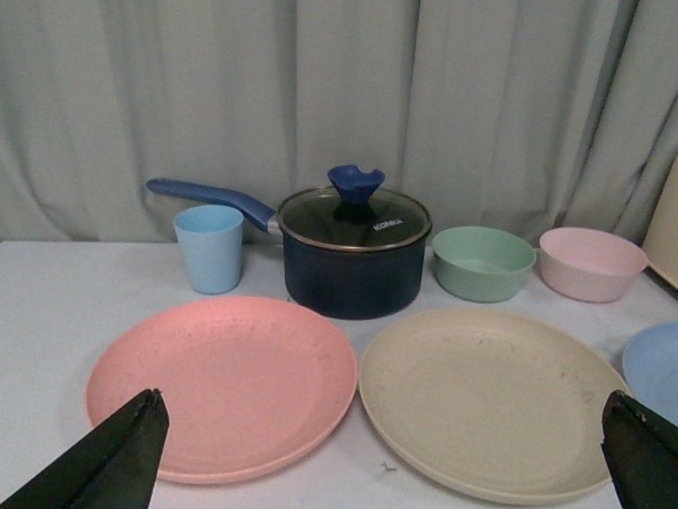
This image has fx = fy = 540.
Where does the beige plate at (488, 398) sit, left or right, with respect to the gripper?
Right, as far as I can tell.
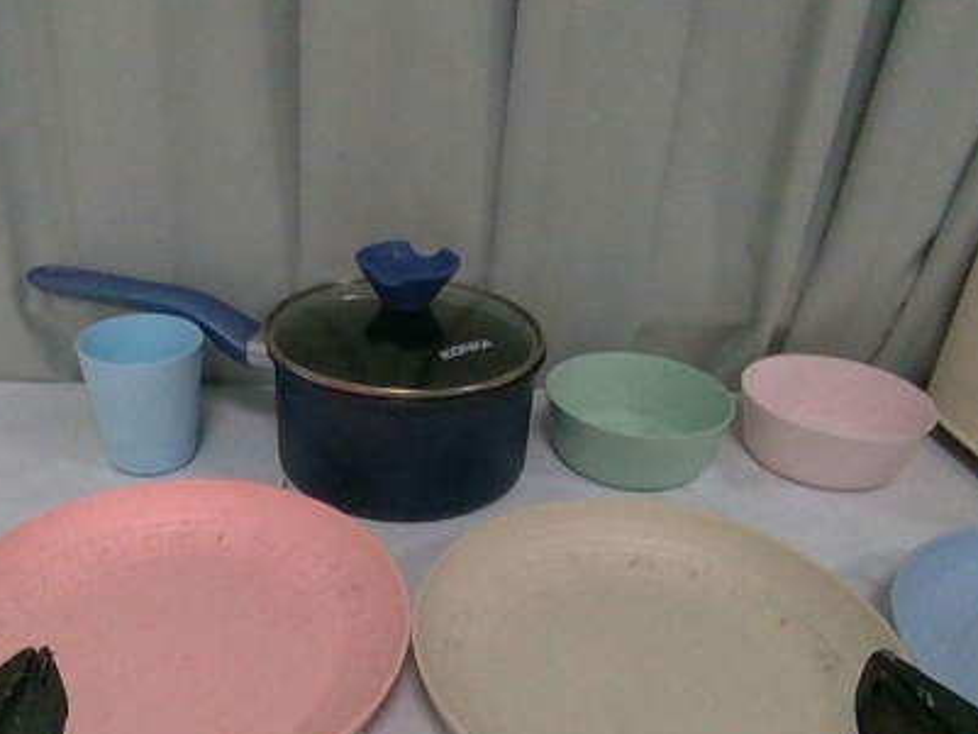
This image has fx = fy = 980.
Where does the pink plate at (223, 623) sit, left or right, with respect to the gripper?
Left, as far as I can tell.
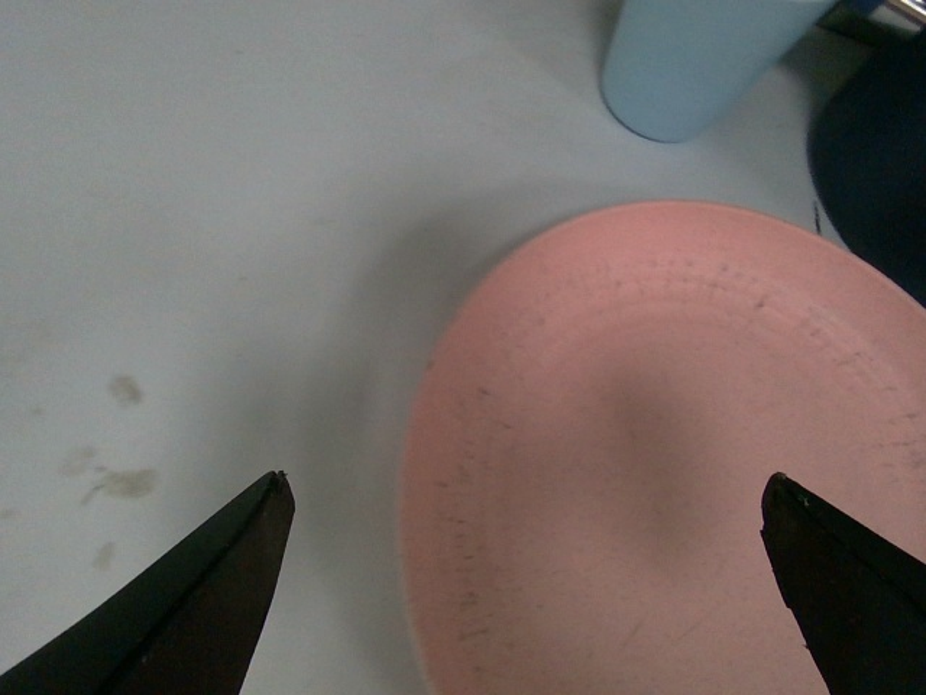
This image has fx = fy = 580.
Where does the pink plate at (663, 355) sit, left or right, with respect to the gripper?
Right, as far as I can tell.
